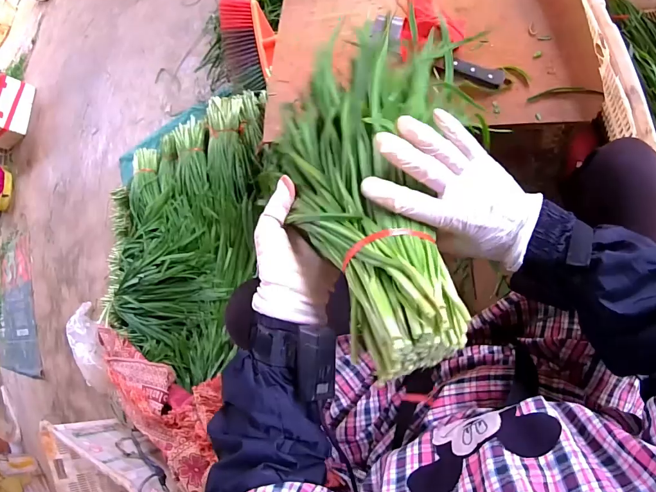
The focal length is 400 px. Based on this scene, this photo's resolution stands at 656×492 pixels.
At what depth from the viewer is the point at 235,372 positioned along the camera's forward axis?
0.359 metres

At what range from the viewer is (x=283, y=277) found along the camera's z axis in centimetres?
36.3

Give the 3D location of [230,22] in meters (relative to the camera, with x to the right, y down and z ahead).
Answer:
(-0.295, -0.629, 0.980)

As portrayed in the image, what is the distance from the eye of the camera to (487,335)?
511mm

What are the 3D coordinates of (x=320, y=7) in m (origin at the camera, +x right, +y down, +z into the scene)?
(-0.024, -0.484, 0.701)

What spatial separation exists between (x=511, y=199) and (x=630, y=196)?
0.558 feet

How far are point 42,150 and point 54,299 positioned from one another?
0.959 m

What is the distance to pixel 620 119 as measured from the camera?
0.514 meters

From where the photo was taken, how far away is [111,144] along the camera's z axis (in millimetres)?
1448

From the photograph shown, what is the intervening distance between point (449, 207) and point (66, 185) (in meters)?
1.966

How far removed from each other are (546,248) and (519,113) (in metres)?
0.322

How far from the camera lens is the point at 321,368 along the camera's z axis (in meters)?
0.327

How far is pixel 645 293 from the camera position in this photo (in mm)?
247

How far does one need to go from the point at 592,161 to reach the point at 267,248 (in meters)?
0.381

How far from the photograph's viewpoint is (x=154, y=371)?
0.891 meters

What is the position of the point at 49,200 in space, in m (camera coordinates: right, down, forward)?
(-1.507, -0.167, 1.728)

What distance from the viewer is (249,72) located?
3.376 ft
